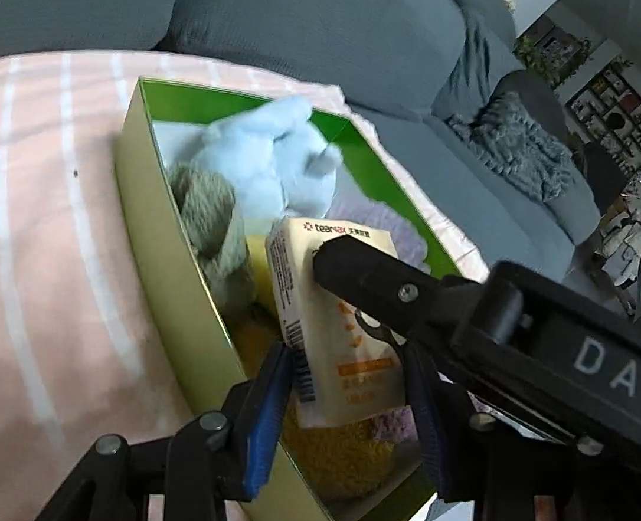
| pixel (x=194, y=157) observed depth (mm) | 207 |
| the cream tissue pack at pixel (x=340, y=324) camera range (mm) | 114 |
| the light blue plush at pixel (x=265, y=160) camera range (mm) | 211 |
